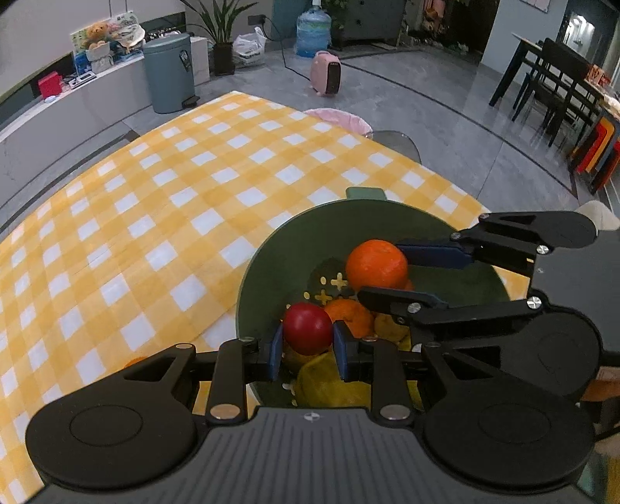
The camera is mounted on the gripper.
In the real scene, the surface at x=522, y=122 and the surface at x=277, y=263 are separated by 108.1 inches, point to point.
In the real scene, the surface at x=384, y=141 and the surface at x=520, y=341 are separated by 26.3 inches, point to point.
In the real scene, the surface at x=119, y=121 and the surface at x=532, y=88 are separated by 115.3 inches, point to point.
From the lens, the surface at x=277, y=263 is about 8.1 inches away.
